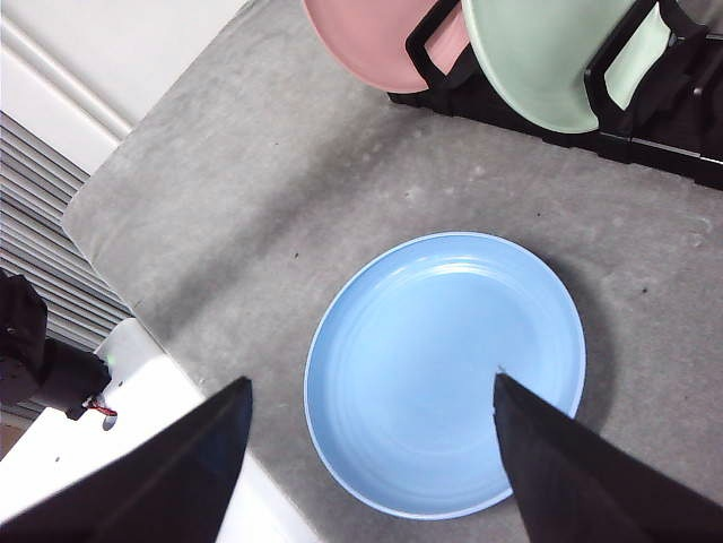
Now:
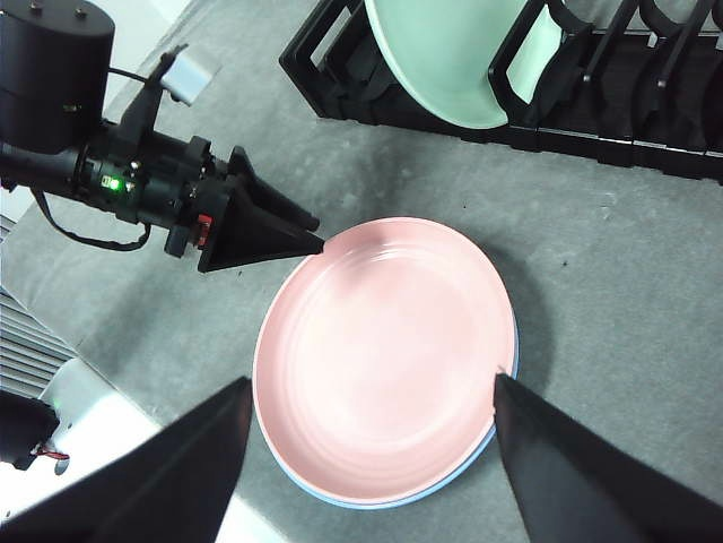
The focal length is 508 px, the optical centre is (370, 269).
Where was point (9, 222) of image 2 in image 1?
[83, 174]
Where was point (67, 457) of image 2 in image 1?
[115, 414]
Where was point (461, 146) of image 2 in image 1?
[542, 148]
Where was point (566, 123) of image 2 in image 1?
[663, 135]
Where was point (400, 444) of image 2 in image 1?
[442, 456]
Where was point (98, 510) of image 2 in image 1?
on the gripper
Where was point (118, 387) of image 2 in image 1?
[169, 353]
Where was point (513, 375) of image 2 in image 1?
[574, 405]
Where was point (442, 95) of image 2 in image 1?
[530, 94]
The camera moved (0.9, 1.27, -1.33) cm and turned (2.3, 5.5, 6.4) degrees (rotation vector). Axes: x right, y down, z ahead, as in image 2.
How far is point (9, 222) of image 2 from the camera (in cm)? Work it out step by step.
Match in image 1: (83, 174)
Lens distortion: small
Corrected for the turn = (83, 174) rotated by (-2.3, -5.5, -6.4) degrees = (8, 227)
Disparity in y = 227 - 222 = 5 px, too small to triangulate
Estimated depth ~ 141.0 cm
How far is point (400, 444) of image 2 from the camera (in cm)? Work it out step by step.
Match in image 1: (442, 456)
Lens distortion: small
Corrected for the turn = (442, 456) rotated by (-2.3, -5.5, -6.4) degrees = (415, 471)
Disparity in y = 471 - 444 = 27 px
Pixels from centre = 471 - 269 = 202 px
Depth = (focal length * move down - pixels from centre * move ahead) / disparity = (508 * 1.27 - 202 * (-1.33)) / 27 = (645.16 - (-268.66)) / 27 = 913.82 / 27 = 33.8 cm
